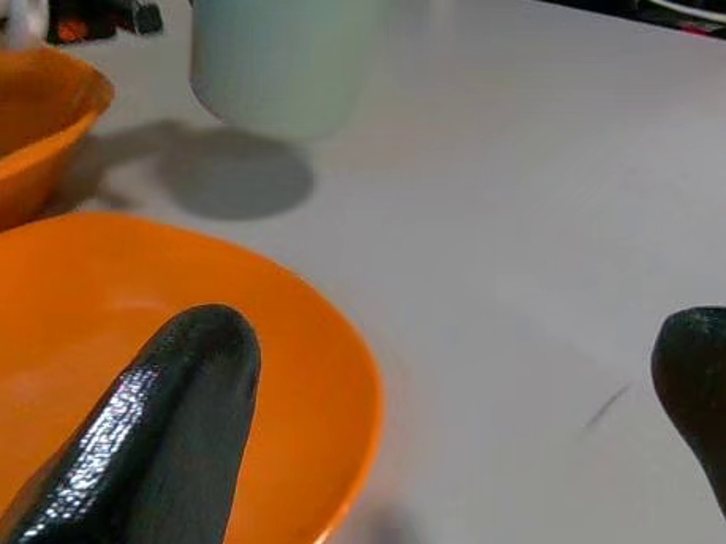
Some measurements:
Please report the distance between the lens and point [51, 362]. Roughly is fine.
~10 inches.
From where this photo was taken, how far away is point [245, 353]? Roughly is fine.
~4 inches.
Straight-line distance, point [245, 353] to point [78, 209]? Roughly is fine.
~11 inches.
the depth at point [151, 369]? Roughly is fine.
~3 inches.
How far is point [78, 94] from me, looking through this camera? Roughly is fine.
~14 inches.
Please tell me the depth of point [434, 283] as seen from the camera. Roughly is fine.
~11 inches.
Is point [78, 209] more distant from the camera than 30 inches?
Nope.
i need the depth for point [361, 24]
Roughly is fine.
~11 inches.
